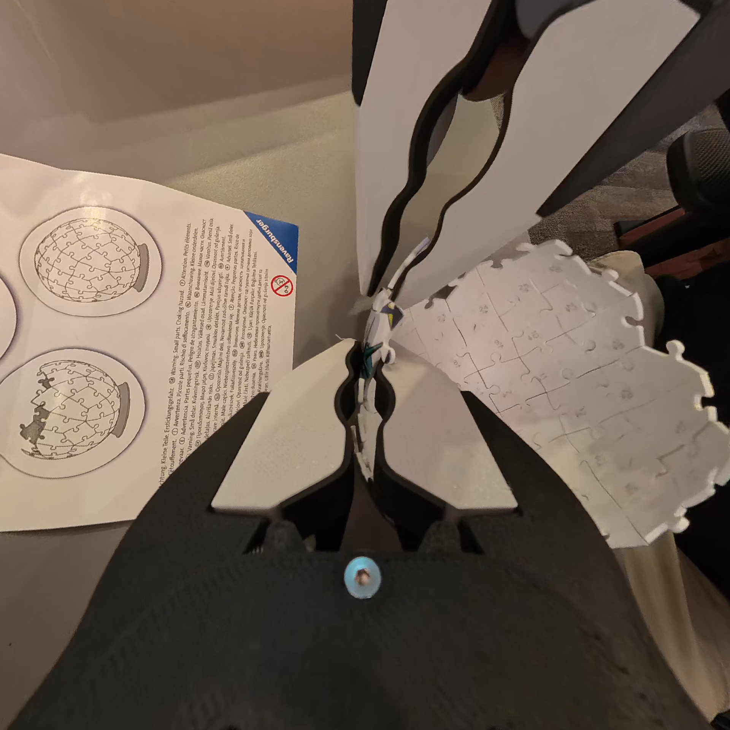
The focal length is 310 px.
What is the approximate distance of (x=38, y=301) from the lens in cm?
12.5

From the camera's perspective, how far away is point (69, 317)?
0.421 ft

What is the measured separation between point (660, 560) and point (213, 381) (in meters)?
0.386

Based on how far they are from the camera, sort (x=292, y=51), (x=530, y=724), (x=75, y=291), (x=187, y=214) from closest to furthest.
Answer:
(x=530, y=724) → (x=75, y=291) → (x=187, y=214) → (x=292, y=51)

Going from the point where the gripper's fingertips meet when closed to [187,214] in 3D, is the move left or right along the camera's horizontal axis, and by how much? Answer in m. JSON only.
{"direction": "left", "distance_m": 0.088}

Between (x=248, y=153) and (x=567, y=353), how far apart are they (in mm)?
200

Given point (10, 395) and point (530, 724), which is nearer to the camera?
point (530, 724)

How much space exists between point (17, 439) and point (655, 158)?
2.770 m

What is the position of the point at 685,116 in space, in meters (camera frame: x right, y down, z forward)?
(0.069, -0.054, 0.066)

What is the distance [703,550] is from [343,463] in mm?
394

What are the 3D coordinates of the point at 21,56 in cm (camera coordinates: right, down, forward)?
(-15.1, -13.6, 13.5)

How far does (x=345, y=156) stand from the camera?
19.4 cm

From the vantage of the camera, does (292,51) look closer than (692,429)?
No

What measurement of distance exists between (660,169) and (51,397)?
2760 millimetres

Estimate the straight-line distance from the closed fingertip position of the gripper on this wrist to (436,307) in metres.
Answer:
0.048

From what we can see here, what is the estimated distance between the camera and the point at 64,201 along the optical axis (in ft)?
0.438

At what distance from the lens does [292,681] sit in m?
0.039

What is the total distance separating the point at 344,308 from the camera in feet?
0.584

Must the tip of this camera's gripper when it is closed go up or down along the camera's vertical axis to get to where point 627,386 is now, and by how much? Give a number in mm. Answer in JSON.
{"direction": "down", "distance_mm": 20}

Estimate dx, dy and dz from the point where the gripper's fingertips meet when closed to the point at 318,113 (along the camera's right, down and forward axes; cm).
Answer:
(-2.9, -14.7, 4.8)

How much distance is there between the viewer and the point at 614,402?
140 mm

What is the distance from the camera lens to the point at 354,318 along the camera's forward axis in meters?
0.179

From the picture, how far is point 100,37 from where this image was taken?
5.86 inches

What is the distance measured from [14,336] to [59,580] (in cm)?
9.5

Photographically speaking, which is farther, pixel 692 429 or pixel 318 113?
pixel 318 113

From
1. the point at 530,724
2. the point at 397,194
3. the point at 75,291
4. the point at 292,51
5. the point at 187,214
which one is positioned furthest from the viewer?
the point at 292,51

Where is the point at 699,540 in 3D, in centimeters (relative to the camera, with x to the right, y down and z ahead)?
(29.6, 15.5, 27.1)
